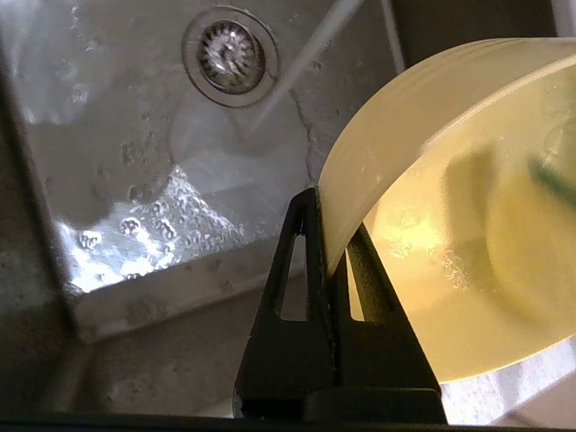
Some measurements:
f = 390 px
Comparing the point at (x=491, y=231) with the point at (x=396, y=162), the nearer to the camera is the point at (x=396, y=162).
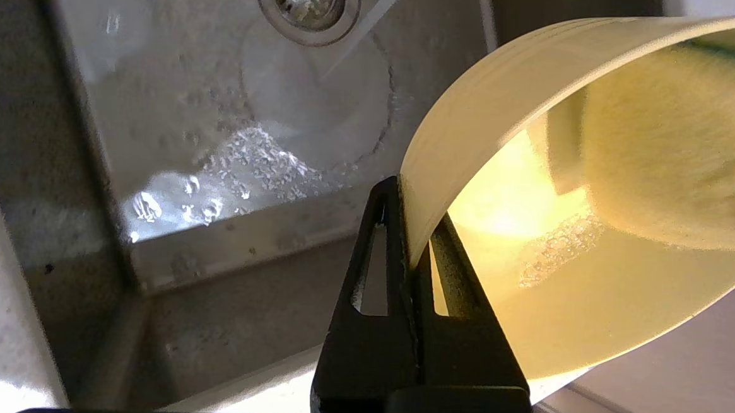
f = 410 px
Comparing the point at (x=722, y=162) with the point at (x=565, y=339), the nearer to the camera is the point at (x=722, y=162).
